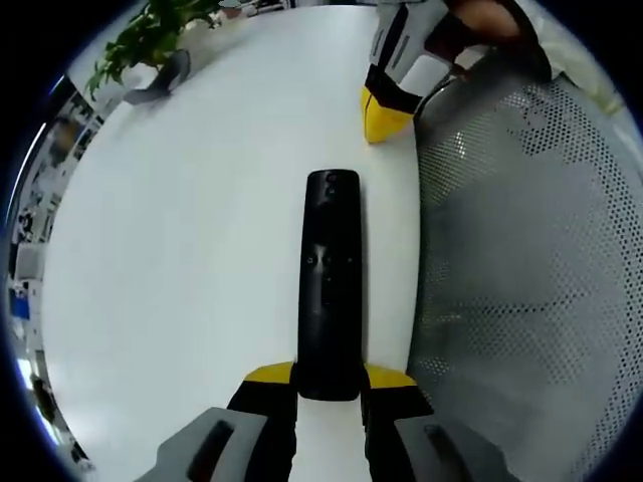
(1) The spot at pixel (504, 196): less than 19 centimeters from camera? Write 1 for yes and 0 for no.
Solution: 1
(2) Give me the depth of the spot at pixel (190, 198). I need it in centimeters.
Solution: It's about 15.6 centimeters away.
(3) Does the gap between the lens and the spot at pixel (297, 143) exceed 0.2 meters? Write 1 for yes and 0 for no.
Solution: 0
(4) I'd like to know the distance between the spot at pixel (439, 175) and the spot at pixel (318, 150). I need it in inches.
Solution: Just about 4.0 inches.
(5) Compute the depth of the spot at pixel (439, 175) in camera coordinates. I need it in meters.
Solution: Its depth is about 0.149 meters.
